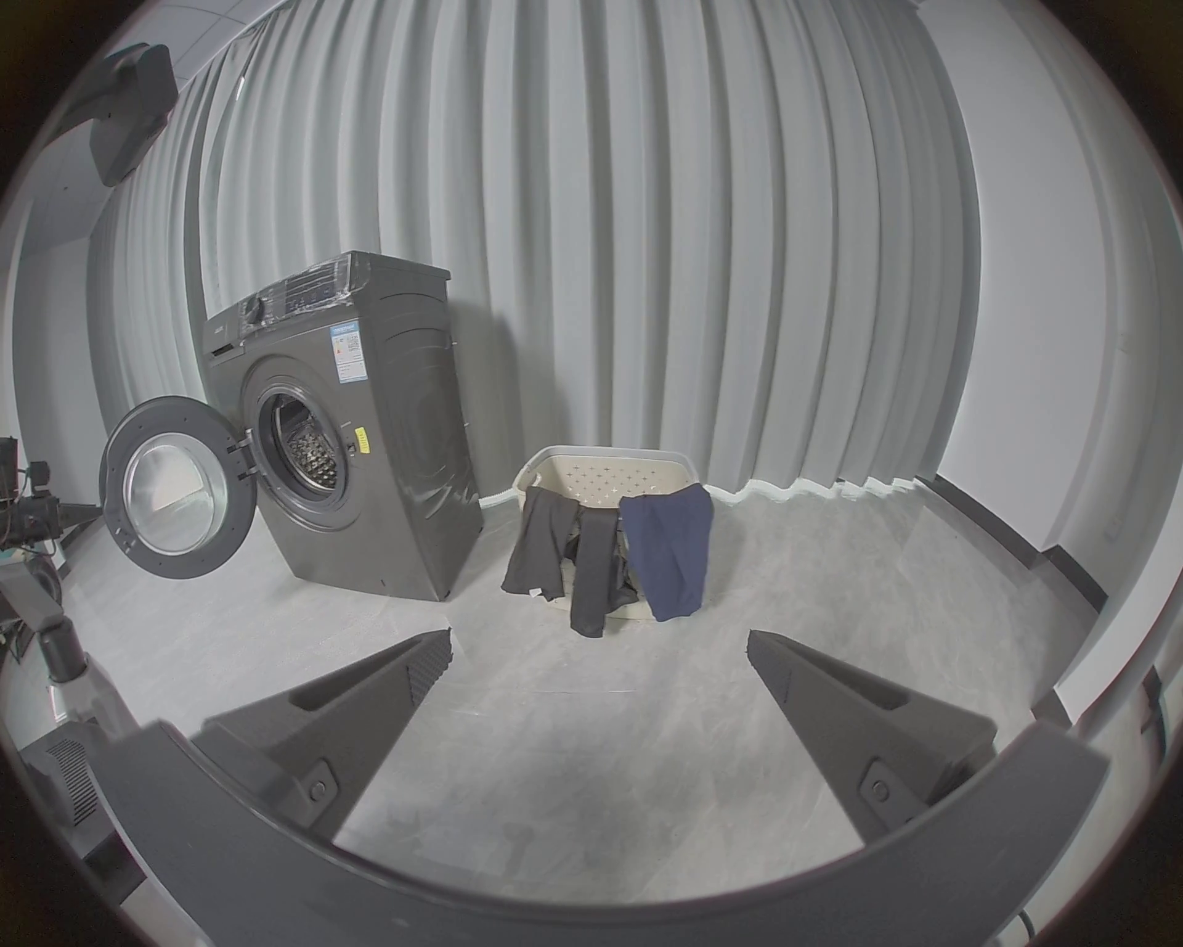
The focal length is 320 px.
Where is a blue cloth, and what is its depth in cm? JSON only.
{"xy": [667, 531], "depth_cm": 56.2}
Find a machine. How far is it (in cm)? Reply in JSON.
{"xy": [330, 422], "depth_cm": 56.0}
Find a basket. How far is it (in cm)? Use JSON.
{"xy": [589, 475], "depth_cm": 85.8}
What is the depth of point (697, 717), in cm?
51.7
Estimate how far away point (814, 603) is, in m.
0.734
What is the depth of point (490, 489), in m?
1.263
